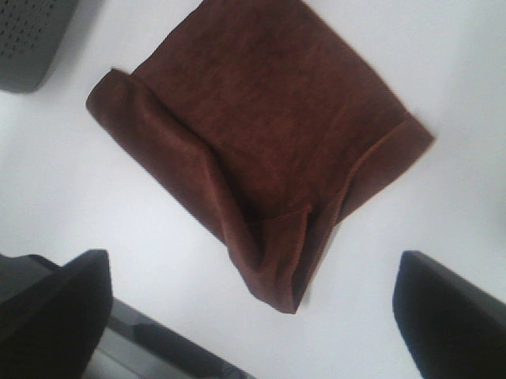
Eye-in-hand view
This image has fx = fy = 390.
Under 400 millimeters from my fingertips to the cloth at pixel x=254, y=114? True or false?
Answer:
True.
